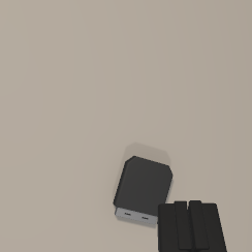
distance from camera to the plug at pixel 142,189:
23.9 cm
depth to point 128,232:
24.7 cm
Euclidean the plug at pixel 142,189–point 98,132:
5.2 cm
point 128,232 ↔ point 130,201 distance:
2.7 cm
point 239,115 z distance from camera:
26.6 cm
sensor-to-point 98,132 distance:
24.3 cm
